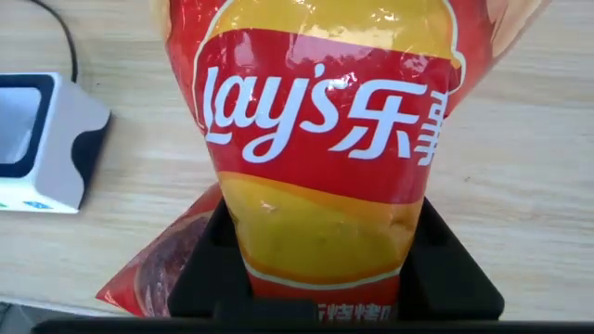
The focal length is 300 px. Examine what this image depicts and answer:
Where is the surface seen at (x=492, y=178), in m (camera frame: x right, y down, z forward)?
(0.168, 0.010, 0.258)

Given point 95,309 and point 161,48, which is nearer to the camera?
point 95,309

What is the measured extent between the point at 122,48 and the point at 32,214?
0.673ft

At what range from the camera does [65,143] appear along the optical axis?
0.266 m

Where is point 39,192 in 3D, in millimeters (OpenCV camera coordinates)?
(-204, 21, 244)

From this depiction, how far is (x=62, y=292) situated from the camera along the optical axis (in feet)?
0.880

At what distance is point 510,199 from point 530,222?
2.2 centimetres

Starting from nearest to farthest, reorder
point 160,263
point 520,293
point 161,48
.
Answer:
point 160,263 → point 520,293 → point 161,48

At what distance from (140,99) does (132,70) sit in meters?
0.043

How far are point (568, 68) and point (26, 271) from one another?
0.538 m

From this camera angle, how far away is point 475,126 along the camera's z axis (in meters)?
0.275

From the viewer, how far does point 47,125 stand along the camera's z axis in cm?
25.2

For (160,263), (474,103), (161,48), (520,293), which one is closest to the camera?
(160,263)

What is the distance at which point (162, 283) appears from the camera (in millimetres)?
111

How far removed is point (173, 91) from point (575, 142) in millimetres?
384

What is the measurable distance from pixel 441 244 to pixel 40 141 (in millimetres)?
300

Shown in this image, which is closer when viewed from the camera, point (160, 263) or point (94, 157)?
point (160, 263)

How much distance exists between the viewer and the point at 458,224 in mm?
249

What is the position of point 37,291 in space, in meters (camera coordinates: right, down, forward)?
(-0.229, 0.112, 0.272)

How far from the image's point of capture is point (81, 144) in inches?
11.11

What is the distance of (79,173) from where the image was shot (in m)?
0.280

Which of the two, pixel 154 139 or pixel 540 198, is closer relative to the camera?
pixel 540 198

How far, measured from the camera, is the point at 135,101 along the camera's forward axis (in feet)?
1.089
